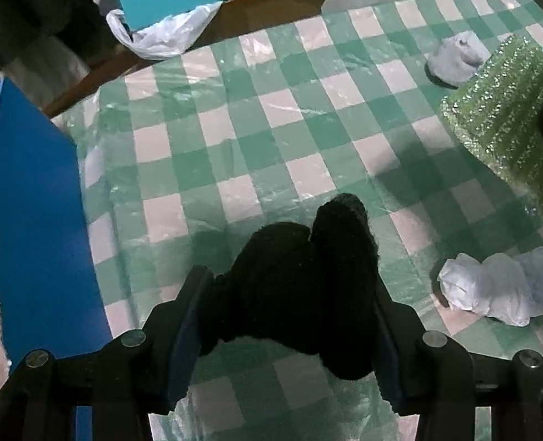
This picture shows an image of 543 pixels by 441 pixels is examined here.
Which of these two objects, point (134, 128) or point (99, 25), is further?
point (99, 25)

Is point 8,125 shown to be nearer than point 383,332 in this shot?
No

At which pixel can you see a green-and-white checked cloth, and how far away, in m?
[262, 122], 0.276 m

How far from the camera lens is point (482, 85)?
0.388 feet

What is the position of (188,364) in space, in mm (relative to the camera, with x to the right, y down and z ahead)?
(-22, 39, 83)

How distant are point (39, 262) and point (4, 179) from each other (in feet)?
0.17

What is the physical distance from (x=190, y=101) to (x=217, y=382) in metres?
0.23

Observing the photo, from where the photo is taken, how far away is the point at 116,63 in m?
0.63

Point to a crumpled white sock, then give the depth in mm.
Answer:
[503, 291], 174 mm

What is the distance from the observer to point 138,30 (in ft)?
1.32

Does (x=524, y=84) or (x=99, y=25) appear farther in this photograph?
(x=99, y=25)

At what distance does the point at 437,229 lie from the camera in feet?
0.79

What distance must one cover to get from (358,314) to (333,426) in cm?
14.7

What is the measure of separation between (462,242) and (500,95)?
5.76 inches

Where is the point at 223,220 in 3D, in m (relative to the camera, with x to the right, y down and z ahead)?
(-0.035, 0.000, 0.246)

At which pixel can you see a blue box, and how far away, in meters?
[34,211], 0.179 meters

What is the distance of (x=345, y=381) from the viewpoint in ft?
0.66

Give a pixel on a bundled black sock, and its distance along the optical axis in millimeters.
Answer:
(306, 277), 93 millimeters

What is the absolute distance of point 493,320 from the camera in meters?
0.20

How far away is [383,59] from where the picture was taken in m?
0.29

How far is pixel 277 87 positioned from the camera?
11.20 inches
